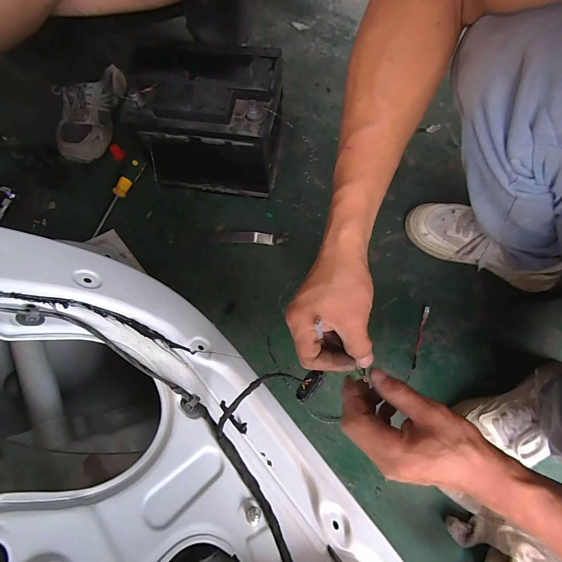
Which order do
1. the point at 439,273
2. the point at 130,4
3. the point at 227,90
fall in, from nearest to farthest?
the point at 130,4 → the point at 227,90 → the point at 439,273

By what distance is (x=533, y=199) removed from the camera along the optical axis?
0.989ft

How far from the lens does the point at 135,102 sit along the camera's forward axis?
48.1 cm

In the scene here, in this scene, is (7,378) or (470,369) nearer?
(7,378)

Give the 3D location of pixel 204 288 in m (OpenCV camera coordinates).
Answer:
(-0.140, 0.014, 0.556)

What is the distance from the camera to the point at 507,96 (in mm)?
229

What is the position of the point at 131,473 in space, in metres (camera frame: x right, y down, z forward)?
(-0.122, 0.157, 0.242)

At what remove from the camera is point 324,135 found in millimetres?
666

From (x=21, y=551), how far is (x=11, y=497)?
3.3 cm

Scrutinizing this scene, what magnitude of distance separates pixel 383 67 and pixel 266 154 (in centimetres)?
29.3

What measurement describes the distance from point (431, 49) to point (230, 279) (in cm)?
42.7

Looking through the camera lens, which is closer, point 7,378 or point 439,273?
point 7,378

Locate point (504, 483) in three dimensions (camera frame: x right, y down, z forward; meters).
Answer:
(0.180, 0.163, 0.242)

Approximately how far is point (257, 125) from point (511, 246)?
1.342ft

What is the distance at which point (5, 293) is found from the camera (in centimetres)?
27.4

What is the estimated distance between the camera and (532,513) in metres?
0.24

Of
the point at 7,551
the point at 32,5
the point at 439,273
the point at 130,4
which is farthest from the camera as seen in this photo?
the point at 439,273

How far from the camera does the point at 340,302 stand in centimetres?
26.3

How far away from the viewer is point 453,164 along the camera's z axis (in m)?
0.64

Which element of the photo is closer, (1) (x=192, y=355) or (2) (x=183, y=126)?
(1) (x=192, y=355)

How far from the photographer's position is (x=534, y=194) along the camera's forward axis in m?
0.29

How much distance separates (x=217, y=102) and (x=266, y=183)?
164 mm

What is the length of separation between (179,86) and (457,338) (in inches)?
24.20
